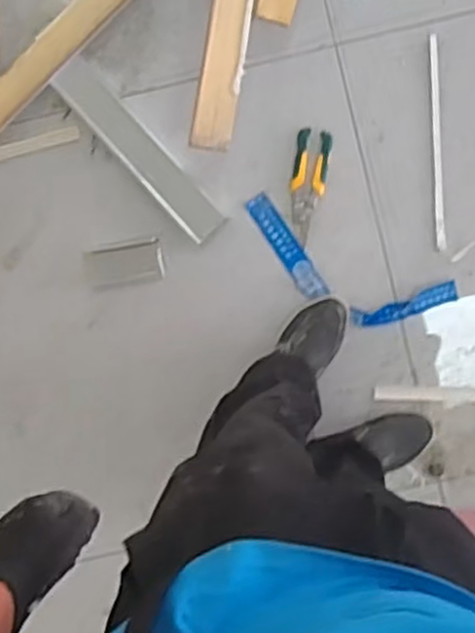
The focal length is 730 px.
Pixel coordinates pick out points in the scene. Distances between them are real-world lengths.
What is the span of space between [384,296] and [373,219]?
0.397 feet

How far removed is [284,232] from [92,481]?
48.3 centimetres

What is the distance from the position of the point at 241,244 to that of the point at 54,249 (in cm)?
29.3

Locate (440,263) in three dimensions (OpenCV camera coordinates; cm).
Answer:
(31.4, -8.3, 111.8)

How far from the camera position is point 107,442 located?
118.0cm

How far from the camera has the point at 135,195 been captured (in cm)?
113.6

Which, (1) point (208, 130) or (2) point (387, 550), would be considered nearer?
(2) point (387, 550)

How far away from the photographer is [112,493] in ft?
3.865

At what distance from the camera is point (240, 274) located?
1151mm

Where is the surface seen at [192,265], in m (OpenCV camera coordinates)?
(-0.070, -0.082, 1.149)

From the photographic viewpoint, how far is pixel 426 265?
3.680ft

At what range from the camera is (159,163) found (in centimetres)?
112.7

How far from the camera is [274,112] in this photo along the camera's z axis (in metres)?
1.102

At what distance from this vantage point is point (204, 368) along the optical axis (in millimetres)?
1176

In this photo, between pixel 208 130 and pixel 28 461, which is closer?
pixel 208 130

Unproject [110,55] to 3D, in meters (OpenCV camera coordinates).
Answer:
(-0.194, -0.399, 1.090)

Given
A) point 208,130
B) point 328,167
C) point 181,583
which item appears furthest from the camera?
point 328,167

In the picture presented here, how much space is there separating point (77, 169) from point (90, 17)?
0.232 metres

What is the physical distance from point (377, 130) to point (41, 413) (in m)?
0.676

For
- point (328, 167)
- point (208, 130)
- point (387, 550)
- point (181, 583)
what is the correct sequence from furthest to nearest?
point (328, 167) > point (208, 130) > point (387, 550) > point (181, 583)

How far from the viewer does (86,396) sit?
1.173m

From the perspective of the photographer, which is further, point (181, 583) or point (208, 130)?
point (208, 130)

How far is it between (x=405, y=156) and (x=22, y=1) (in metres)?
0.622
